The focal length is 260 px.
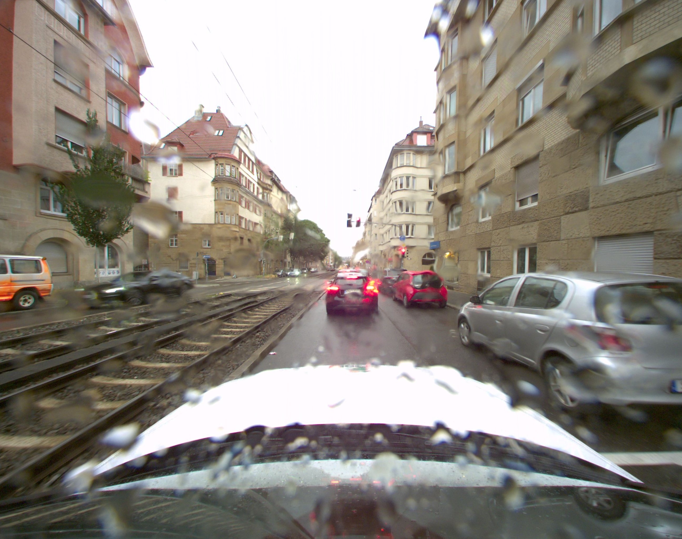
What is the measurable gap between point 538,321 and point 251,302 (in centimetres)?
1098

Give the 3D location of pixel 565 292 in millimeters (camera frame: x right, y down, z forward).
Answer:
(2490, 271, 2885)

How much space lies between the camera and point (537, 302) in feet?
11.9

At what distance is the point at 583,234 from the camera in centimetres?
732

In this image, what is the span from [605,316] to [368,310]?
6659 mm

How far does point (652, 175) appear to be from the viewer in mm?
5667

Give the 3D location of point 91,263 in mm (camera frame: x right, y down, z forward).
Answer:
(-16104, -316, 16134)

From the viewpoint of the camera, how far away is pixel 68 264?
15.2 metres

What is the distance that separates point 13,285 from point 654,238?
18623 mm

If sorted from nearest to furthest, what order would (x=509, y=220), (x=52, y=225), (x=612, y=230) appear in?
(x=612, y=230) → (x=509, y=220) → (x=52, y=225)

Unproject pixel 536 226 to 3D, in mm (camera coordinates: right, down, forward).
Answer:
(6837, -1458, 9124)

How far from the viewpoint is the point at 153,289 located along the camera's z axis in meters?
11.4

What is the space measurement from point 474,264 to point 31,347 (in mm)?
15892

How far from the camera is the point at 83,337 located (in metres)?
6.18

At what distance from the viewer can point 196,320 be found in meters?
7.44

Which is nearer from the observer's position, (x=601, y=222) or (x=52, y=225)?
(x=601, y=222)

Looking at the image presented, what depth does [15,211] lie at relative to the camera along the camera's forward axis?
40.8ft

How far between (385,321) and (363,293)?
50.0 inches

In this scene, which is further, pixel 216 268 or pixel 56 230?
pixel 216 268

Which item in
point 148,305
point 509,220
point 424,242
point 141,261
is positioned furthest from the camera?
point 141,261

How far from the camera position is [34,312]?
920cm

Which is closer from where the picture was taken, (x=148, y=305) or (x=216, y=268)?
(x=148, y=305)

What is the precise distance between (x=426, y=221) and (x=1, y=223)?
118 feet
